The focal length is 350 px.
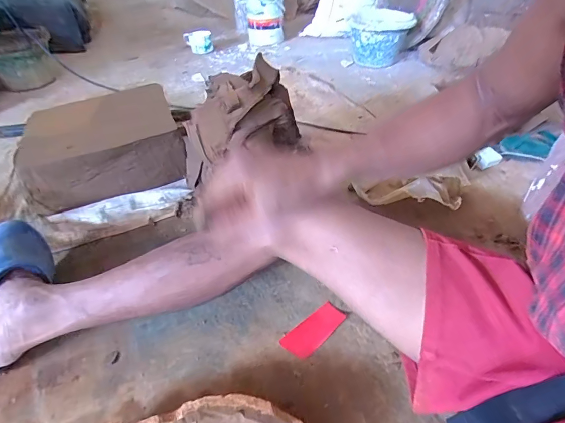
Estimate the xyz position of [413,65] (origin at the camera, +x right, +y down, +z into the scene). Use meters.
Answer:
(0.489, -0.543, 1.304)

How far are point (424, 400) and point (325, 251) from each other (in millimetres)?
213

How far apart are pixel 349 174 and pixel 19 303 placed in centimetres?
46.7

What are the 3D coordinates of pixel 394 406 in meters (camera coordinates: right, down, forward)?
(0.149, 0.261, 0.468)

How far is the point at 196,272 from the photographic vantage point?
1.575 ft

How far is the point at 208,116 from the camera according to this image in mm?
564

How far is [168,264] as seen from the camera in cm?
48.2

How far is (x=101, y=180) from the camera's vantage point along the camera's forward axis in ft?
2.411

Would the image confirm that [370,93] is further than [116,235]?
Yes

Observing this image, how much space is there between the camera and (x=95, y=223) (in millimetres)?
730

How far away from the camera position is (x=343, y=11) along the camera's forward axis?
1509 millimetres

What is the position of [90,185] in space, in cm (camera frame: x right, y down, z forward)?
(-40.2, -5.5, 73.2)

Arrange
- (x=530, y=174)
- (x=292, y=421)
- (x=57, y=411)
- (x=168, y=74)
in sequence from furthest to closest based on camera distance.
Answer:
1. (x=168, y=74)
2. (x=530, y=174)
3. (x=57, y=411)
4. (x=292, y=421)

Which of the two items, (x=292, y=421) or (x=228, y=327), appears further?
(x=228, y=327)

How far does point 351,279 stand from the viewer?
462 millimetres

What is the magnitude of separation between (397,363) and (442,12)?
4.275 feet

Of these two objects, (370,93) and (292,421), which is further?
(370,93)

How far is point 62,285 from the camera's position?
495 mm

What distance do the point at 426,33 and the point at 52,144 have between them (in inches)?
50.63

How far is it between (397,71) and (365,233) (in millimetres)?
1004

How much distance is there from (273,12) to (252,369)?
58.57 inches

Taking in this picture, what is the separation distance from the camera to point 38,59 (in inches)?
48.94

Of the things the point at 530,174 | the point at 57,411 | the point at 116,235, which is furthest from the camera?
the point at 530,174
